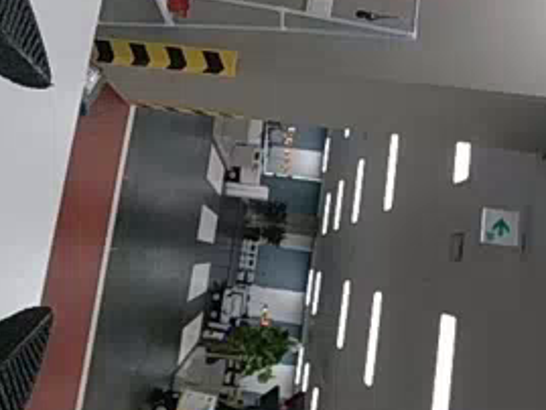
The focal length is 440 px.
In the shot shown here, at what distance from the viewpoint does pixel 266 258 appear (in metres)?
14.26

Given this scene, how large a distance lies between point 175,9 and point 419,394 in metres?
4.17

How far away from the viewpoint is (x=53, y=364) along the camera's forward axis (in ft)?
8.38

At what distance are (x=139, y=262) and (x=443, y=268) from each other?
111.57 inches

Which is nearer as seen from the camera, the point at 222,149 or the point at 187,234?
the point at 187,234

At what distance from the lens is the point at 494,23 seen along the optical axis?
84.82 inches

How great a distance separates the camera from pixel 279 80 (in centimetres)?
223.2

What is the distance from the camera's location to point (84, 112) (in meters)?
2.08

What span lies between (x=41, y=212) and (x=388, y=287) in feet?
19.51

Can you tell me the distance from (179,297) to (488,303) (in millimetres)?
3874

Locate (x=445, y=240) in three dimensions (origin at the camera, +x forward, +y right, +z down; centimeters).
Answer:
(438.8, 162.0, 33.4)

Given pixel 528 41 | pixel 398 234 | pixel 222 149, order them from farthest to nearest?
pixel 222 149
pixel 398 234
pixel 528 41

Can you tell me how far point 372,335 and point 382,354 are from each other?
1.600 ft

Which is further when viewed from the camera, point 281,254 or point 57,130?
point 281,254

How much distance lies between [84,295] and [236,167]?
6.63 meters

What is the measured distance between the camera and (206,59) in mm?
2153

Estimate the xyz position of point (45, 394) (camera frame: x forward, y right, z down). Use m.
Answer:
(2.518, -1.362, 1.139)

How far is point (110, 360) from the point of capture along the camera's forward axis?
352.1cm

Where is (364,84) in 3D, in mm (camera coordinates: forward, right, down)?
(2194, 438, -591)

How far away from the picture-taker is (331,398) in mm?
8694

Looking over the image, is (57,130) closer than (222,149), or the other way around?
(57,130)

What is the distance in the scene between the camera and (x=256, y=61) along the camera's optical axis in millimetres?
2147

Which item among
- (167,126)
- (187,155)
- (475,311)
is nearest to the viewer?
(475,311)
